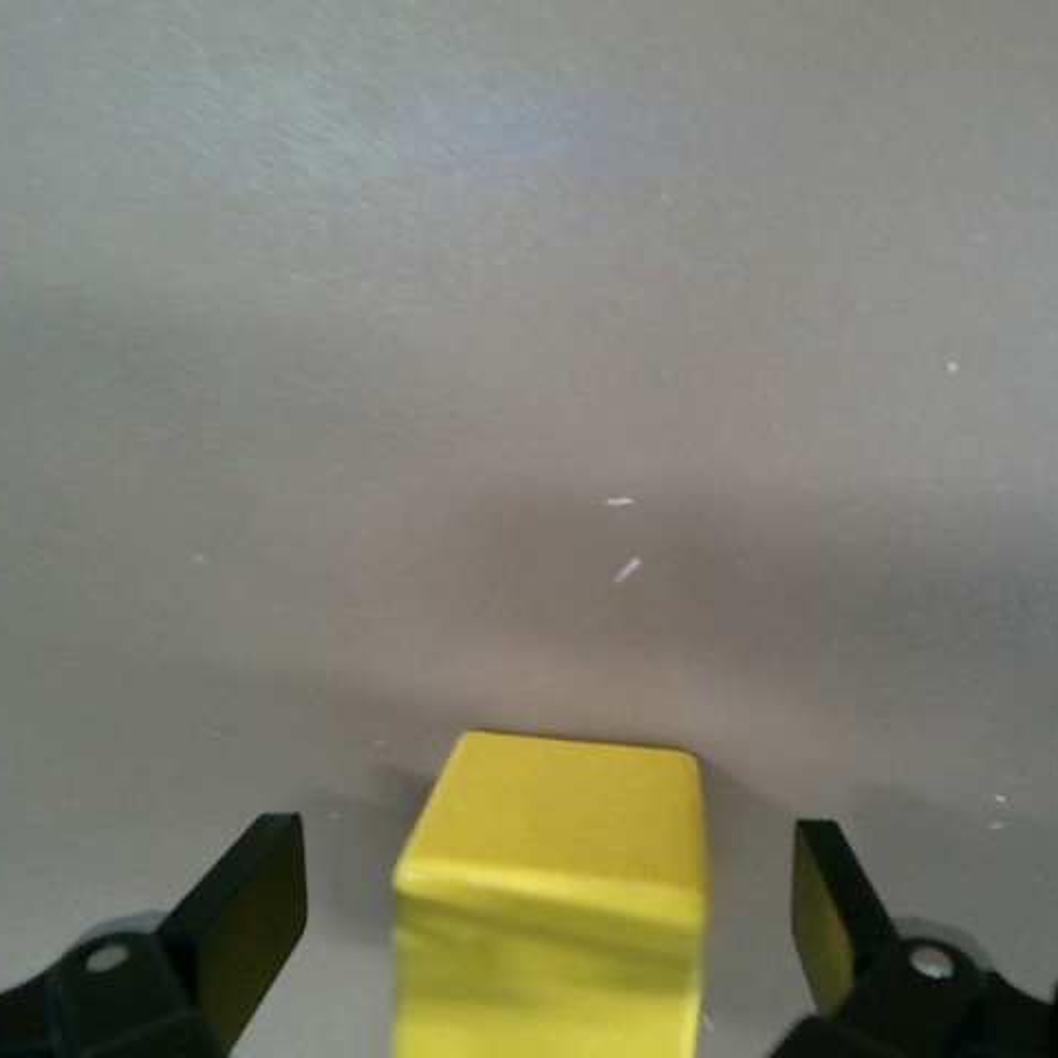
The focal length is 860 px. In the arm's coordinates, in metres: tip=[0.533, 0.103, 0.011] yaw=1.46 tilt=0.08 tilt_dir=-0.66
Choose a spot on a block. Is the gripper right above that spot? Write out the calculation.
Block: at (549, 882)
Going straight down, the gripper lands at: (557, 842)
Offset right in the image ≈ 0.002 m
Offset up in the image ≈ 0.010 m, after correcting for the viewing angle (in raw pixels, the point is below the landing spot)
Image right, in the arm's axes = (cos(yaw), sin(yaw)) = (cos(1.46), sin(1.46)) = (0.111, 0.994)
Image up, in the arm's axes = (-sin(yaw), cos(yaw)) = (-0.994, 0.111)
Move = offset right × image right + offset up × image up = 0.002 × (0.111, 0.994) + 0.010 × (-0.994, 0.111) = (-0.010, 0.003) m
Target = tip + move = (0.533, 0.103) + (-0.010, 0.003) = (0.523, 0.106) m
Distance to move = √((-0.010)² + 0.003²) = 0.010 m
Lined up (within 0.02 m)? 0.010 < 0.02, so yes
